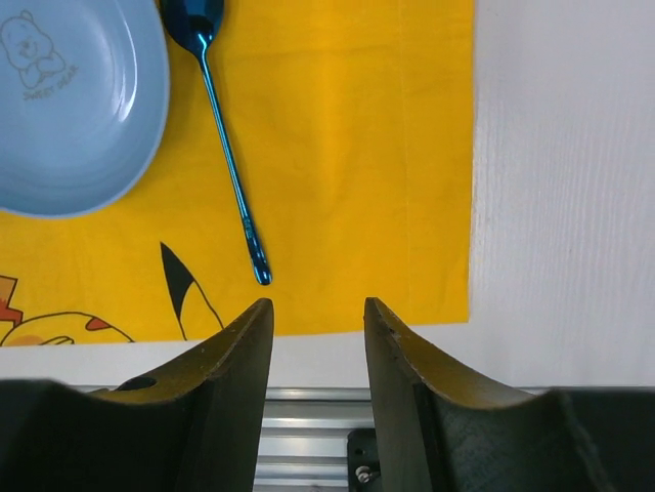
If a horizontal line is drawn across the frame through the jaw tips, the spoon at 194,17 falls above it.
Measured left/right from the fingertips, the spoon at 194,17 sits 2.9 inches to the left.
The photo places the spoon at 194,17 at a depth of 9.2 inches.
